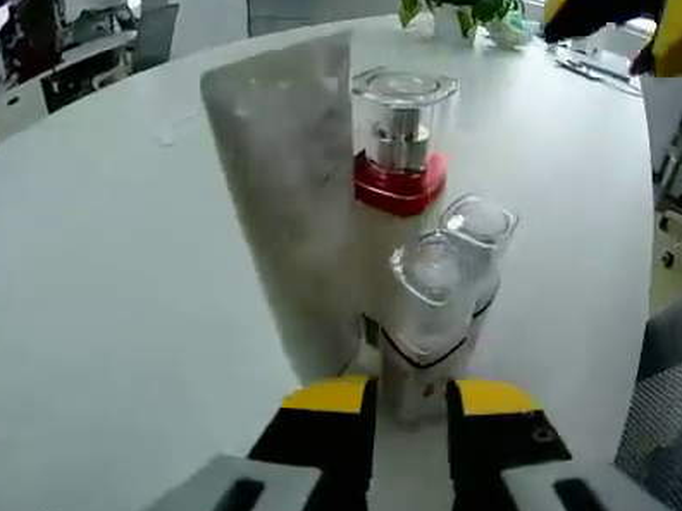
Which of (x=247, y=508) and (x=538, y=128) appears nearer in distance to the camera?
(x=247, y=508)

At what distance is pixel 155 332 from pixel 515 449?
0.818 ft

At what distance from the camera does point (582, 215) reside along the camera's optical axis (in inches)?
12.46

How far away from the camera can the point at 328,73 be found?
9.8cm

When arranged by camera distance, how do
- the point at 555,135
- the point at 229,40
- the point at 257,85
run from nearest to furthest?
the point at 257,85 < the point at 555,135 < the point at 229,40

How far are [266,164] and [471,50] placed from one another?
1013 millimetres

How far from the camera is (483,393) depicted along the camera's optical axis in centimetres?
9.4

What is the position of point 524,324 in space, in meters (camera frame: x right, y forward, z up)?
(0.128, 0.233, -0.052)

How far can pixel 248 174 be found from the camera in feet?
0.30

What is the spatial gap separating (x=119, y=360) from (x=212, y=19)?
3.01 m

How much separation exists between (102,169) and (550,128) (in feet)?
2.22

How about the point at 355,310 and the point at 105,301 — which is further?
the point at 105,301

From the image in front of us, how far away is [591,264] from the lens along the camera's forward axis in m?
0.27

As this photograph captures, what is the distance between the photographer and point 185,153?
0.44 m

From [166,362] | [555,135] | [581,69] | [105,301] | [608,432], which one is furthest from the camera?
[581,69]

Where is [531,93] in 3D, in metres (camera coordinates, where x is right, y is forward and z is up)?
(0.370, 0.596, 0.318)

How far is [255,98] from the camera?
81mm

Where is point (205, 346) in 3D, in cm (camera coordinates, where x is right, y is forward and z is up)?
(-9.4, 23.4, -6.3)

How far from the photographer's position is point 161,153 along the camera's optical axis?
44.2cm

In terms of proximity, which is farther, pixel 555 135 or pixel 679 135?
pixel 679 135

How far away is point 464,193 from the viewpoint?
0.35 m

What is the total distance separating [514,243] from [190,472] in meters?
0.30

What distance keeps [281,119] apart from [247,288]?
0.657ft
